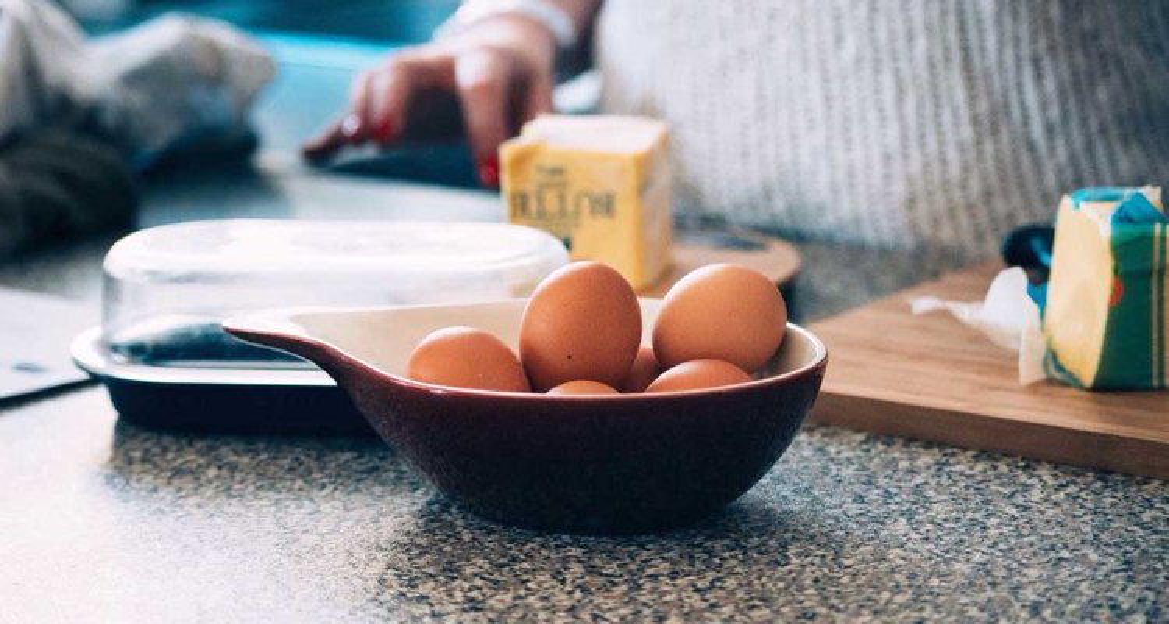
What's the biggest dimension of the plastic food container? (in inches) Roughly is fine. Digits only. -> 8
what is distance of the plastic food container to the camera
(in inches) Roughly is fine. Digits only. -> 35
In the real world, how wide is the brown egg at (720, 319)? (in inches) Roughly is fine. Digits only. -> 2
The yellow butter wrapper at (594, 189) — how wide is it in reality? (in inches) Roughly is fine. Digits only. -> 3
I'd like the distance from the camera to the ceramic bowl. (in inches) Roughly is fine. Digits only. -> 28
